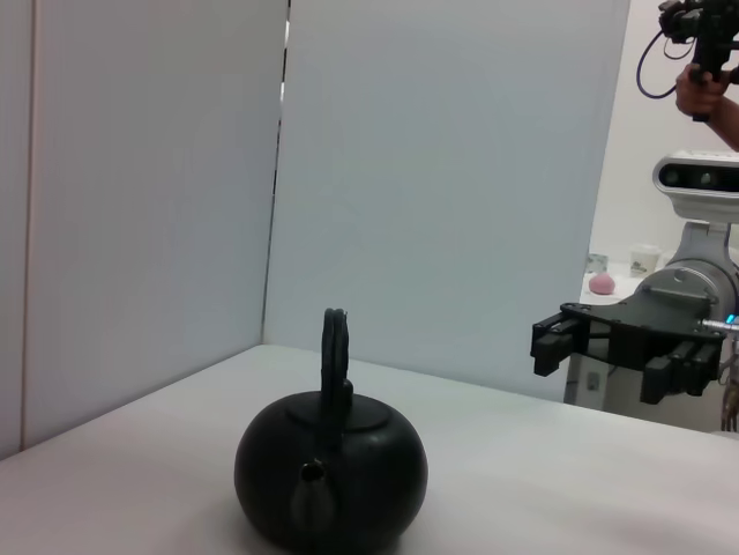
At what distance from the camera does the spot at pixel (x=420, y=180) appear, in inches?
Roughly 34 in from the viewpoint.

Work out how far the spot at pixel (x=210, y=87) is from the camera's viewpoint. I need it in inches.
Depth: 29 in.

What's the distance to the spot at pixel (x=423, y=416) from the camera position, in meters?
Around 0.74 m.

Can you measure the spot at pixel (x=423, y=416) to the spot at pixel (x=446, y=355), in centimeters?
Looks like 15 cm.

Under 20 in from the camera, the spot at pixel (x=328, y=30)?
No.

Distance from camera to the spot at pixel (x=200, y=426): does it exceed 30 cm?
Yes.

